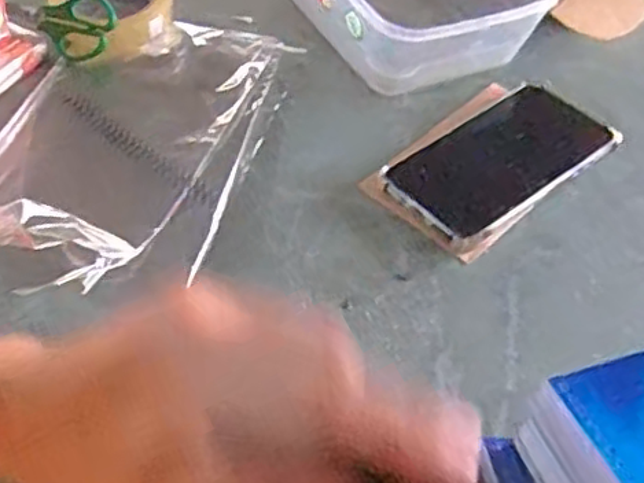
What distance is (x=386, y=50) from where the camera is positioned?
1.956 ft

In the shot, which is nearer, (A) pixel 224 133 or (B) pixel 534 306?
(B) pixel 534 306

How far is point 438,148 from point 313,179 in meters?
0.09

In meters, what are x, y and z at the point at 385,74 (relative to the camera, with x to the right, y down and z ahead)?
(0.047, -0.129, 0.606)

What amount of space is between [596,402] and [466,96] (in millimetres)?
318

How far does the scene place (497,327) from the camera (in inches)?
19.73

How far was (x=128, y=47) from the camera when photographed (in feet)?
2.03

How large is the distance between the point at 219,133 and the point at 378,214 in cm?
13.1

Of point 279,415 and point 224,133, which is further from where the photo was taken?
point 224,133

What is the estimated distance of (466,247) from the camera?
530 millimetres

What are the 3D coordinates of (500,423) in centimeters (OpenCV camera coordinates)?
(9.4, 9.9, 46.6)

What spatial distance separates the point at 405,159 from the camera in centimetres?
56.9

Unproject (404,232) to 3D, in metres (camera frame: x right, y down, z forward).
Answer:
(0.052, -0.007, 0.536)

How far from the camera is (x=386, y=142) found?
1.939 ft

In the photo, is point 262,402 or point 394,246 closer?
point 262,402

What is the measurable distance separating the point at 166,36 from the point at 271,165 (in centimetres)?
17.1

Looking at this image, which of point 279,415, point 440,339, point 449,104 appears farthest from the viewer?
point 449,104

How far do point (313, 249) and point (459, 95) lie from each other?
0.682 ft

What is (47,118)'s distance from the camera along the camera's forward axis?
1.835ft

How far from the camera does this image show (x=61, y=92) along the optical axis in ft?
1.90

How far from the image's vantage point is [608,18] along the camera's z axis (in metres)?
0.69

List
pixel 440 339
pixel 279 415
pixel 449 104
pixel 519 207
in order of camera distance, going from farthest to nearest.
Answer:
pixel 449 104 → pixel 519 207 → pixel 440 339 → pixel 279 415

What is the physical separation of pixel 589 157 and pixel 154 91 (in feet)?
1.05
